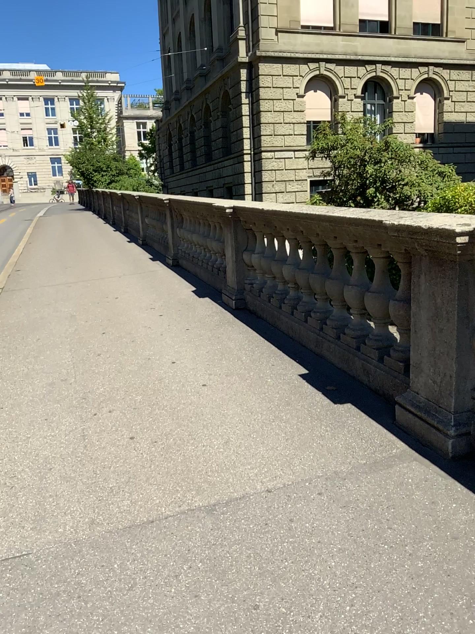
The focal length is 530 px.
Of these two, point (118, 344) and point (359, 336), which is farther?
point (118, 344)

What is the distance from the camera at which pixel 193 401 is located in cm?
327

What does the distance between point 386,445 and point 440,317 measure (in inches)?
27.2

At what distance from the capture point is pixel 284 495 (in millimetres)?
2266

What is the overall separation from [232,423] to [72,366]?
1590 mm

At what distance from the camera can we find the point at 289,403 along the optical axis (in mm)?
3154

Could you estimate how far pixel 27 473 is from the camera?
257 cm

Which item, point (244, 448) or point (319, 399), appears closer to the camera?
point (244, 448)

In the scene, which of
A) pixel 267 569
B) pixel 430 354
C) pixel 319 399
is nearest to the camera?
pixel 267 569

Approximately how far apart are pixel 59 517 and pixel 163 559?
1.81 feet

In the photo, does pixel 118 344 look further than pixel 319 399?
Yes

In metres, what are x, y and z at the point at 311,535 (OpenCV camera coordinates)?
(0.28, 0.84, 2.01)

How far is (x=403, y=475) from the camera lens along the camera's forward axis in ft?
7.72

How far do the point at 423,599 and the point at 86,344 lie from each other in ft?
10.9

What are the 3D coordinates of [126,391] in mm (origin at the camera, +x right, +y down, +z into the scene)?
(-742, 502, 3486)

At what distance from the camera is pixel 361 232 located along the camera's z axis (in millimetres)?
3043

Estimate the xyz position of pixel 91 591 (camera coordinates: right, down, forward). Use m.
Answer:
(-0.50, 0.94, 1.80)

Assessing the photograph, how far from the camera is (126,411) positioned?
320cm

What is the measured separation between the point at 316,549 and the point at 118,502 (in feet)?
2.89

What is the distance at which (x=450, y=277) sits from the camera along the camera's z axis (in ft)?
7.68

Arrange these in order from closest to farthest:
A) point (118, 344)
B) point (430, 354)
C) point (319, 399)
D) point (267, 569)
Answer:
point (267, 569)
point (430, 354)
point (319, 399)
point (118, 344)

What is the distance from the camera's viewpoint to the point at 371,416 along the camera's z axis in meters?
2.94

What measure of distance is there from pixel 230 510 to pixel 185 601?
0.50 m
